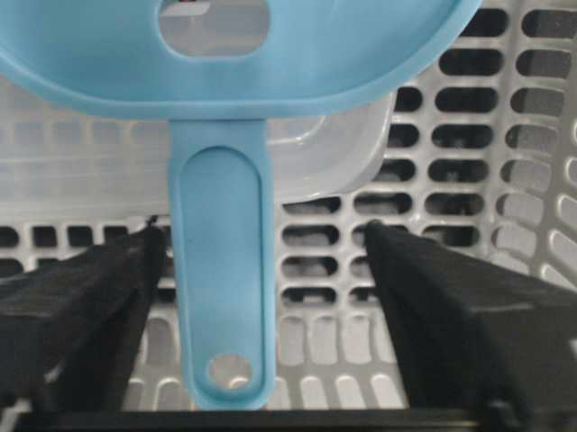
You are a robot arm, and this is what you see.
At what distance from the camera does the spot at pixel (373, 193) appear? Looks like 23.1 cm.
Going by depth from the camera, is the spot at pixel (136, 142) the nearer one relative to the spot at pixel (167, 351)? Yes
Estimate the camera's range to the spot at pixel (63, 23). 12.4 cm, roughly.
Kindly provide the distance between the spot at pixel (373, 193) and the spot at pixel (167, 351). My estimate is 10.7 cm.
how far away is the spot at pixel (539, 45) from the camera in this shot 20.2 cm, roughly.
